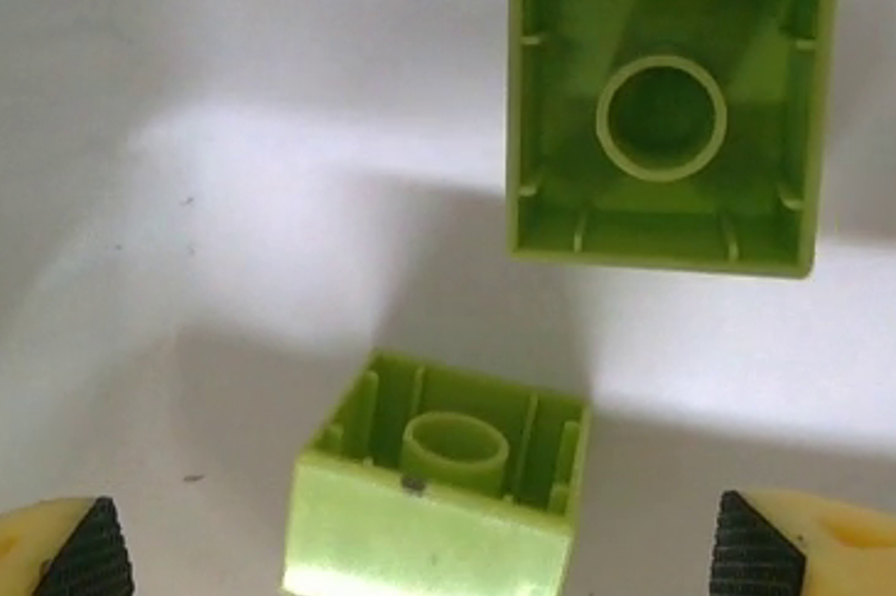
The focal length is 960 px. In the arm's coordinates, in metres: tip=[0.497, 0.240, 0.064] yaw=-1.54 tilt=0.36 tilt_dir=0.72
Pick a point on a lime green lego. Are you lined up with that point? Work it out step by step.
Lime green lego: at (440, 531)
Where the gripper would land: (446, 479)
Gap right in the image ≈ 0.000 m
Gap up in the image ≈ -0.005 m
Image right, in the arm's axes = (cos(yaw), sin(yaw)) = (cos(-1.54), sin(-1.54)) = (0.031, -1.000)
Image up, in the arm's axes = (-sin(yaw), cos(yaw)) = (1.000, 0.031)
Move = gap right × image right + gap up × image up = 0.000 × (0.031, -1.000) + (-0.005) × (1.000, 0.031) = (-0.005, 0.000) m
New position = tip + move = (0.497, 0.240) + (-0.005, 0.000) = (0.492, 0.240) m
Length of the move = √((-0.005)² + 0.000²) = 0.005 m
Lined up (within 0.02 m)? 0.005 < 0.02, so yes
